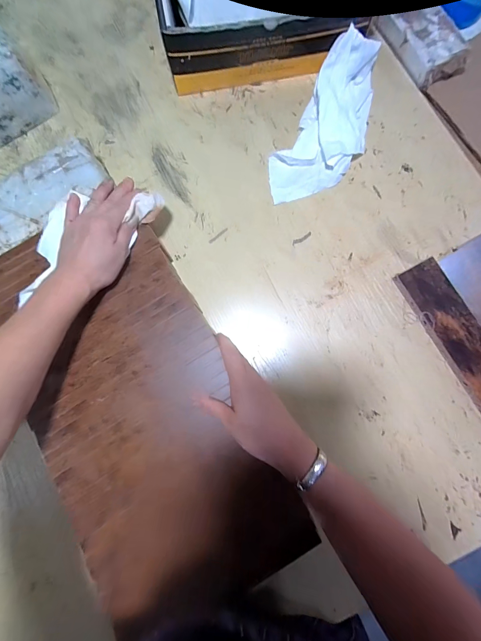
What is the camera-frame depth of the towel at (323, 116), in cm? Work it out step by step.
Edge pixels: (375, 39), (282, 203)
Real span across the view ≈ 28.5 cm
Span in pixels = sqrt((375 - 282)^2 + (203 - 39)^2) = 189 px
Focal length ≈ 290 px
Depth = focal length * real span / span in pixels = 290 * 28.5 / 189 = 43.7 cm
